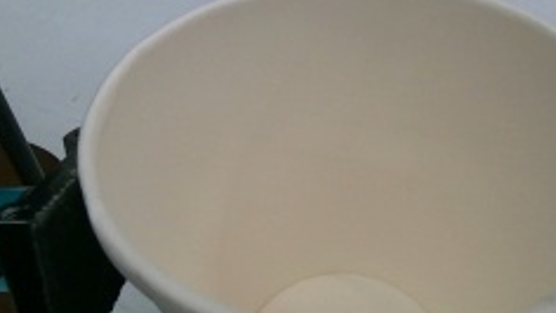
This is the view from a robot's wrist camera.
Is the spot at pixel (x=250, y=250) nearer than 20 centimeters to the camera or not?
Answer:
yes
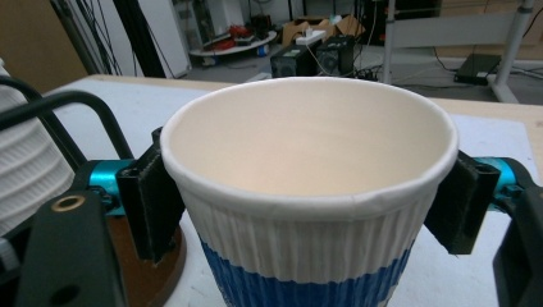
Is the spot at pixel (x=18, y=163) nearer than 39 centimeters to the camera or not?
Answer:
yes
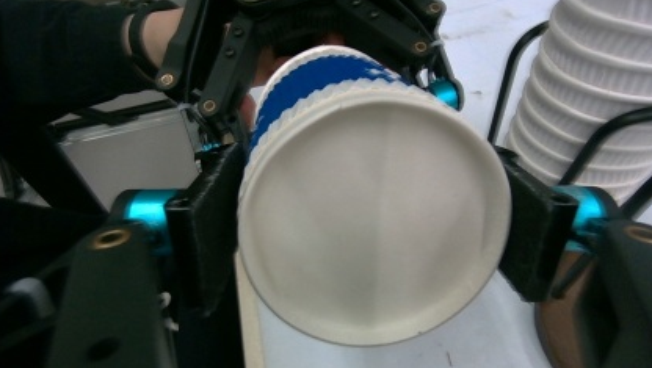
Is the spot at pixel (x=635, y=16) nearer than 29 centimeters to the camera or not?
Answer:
yes
